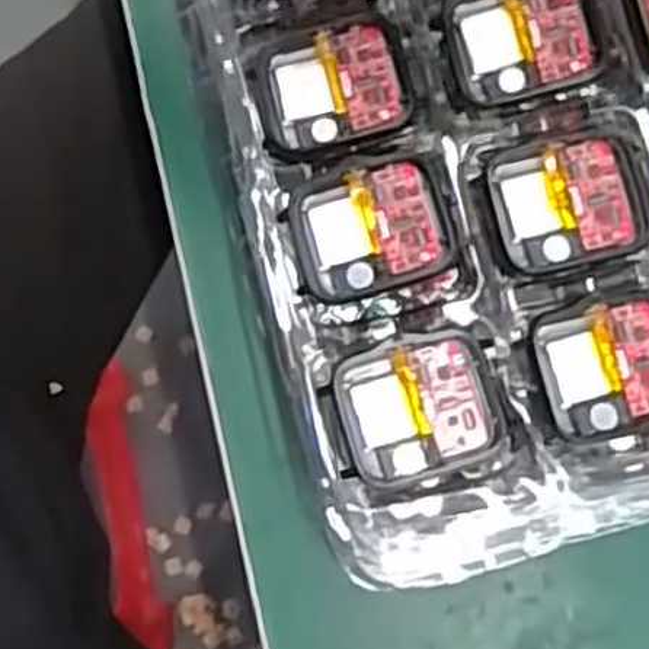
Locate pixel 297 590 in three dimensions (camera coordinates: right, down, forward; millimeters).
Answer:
(-10, 93, 370)

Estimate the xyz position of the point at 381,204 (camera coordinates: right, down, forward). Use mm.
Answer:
(16, -34, 292)

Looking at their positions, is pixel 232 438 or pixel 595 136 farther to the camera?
pixel 232 438

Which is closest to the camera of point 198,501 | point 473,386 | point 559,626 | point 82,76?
point 473,386

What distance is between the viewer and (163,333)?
1.119 metres

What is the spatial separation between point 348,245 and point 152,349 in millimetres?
848

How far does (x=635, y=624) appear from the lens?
1.190 ft

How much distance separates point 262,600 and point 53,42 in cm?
40.5

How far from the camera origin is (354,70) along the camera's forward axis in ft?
0.995

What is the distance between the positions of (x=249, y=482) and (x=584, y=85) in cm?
17.9

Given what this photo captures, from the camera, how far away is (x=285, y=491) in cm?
37.2

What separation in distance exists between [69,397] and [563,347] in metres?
0.378

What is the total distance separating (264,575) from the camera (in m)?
0.370

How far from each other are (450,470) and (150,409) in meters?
0.844

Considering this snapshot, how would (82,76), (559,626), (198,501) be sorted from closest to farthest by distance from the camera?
(559,626) < (82,76) < (198,501)

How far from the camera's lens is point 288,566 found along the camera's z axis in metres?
0.371

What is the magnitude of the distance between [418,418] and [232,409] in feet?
0.363

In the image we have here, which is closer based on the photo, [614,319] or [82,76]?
[614,319]

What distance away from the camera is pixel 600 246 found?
0.293 m

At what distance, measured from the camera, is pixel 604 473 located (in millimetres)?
307

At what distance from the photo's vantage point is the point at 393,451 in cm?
28.5

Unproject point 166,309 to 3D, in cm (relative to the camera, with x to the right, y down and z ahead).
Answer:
(-17.1, -1.7, 112.0)

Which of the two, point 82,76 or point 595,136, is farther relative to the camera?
point 82,76
